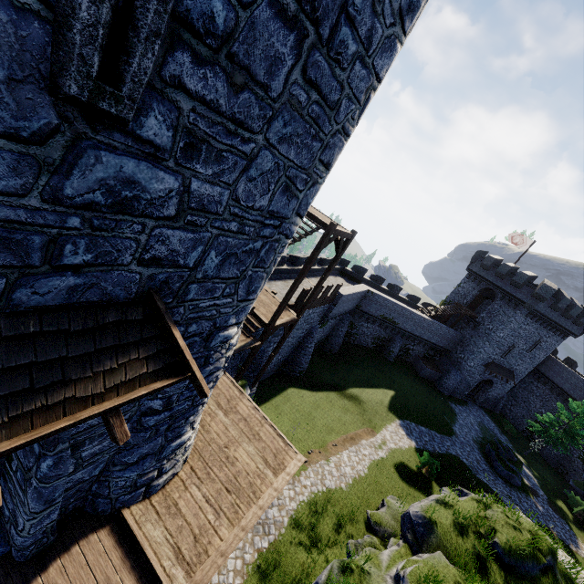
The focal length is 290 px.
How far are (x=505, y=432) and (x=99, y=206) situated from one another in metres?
47.6

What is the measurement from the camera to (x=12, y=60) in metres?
1.73

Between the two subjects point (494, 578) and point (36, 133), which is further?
point (494, 578)

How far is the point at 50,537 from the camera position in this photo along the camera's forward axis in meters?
5.44

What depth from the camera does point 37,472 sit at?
4.30 m

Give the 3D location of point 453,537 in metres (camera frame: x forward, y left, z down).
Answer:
(12.00, -6.66, 10.11)

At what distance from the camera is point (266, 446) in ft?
31.4

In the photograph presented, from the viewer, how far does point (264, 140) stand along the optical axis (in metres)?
3.57

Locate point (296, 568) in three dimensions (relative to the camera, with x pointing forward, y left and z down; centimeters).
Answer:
(1210, -17, 1148)

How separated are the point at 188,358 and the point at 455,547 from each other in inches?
563

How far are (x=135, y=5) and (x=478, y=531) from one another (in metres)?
18.9

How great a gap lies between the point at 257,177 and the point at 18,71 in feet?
7.99

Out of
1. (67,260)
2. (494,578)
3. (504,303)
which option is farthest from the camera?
(504,303)

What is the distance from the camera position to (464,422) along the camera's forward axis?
32.4m

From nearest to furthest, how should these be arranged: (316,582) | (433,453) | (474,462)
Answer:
(316,582) < (433,453) < (474,462)

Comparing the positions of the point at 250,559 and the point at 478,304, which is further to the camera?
the point at 478,304

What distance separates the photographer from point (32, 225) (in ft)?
7.66

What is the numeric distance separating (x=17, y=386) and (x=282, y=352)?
22058 mm

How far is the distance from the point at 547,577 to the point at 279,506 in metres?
11.5

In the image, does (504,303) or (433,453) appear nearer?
(433,453)

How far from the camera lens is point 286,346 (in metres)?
24.1

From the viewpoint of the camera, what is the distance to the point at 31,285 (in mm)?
2611

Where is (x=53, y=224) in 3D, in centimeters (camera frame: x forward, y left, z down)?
(244, 199, -57)
